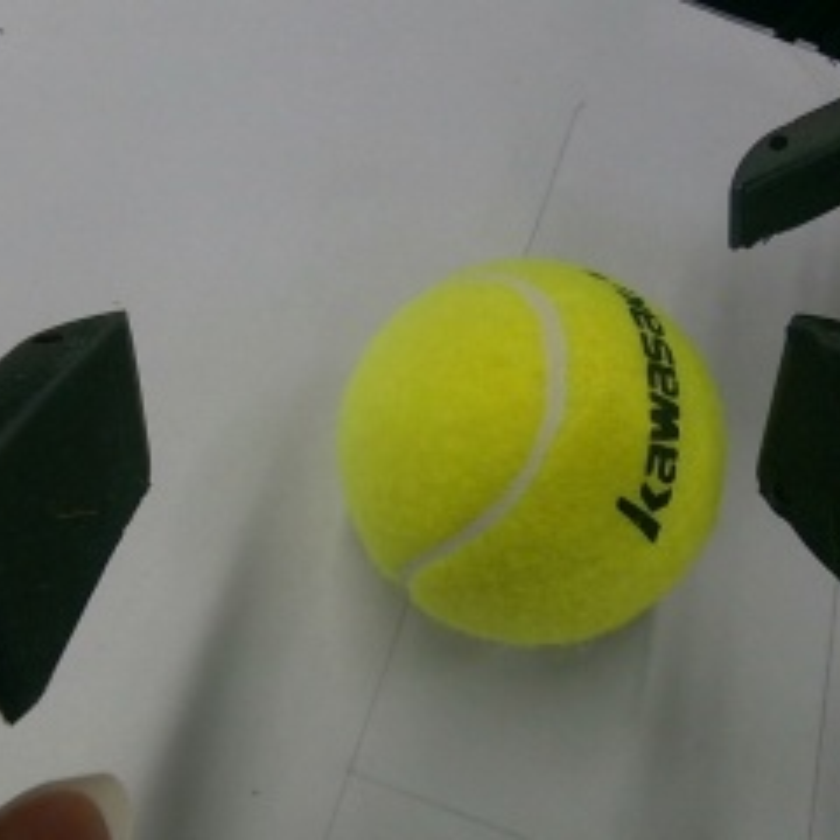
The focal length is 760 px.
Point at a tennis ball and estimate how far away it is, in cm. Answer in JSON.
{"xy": [533, 435], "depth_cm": 10.7}
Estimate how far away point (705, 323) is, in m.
0.199
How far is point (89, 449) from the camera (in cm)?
8.7
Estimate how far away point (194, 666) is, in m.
0.145
